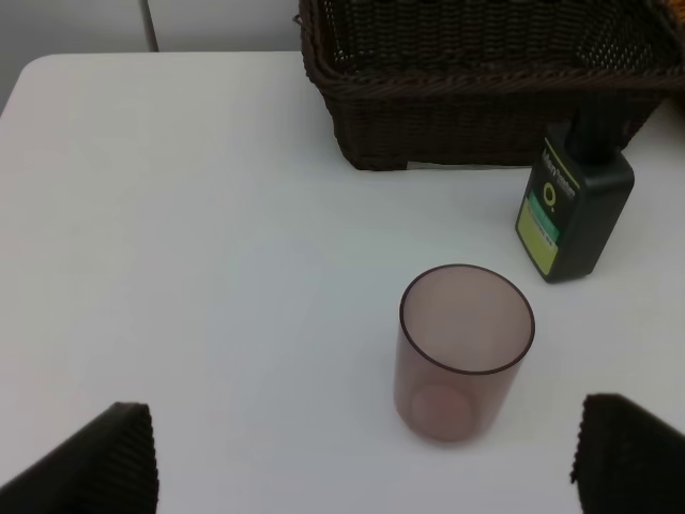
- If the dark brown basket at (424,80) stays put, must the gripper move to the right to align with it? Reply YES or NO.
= YES.
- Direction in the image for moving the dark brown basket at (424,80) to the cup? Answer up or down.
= down
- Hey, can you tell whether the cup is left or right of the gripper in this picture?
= right
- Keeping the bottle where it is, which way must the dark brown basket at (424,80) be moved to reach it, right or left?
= right
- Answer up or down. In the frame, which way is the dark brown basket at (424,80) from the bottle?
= up
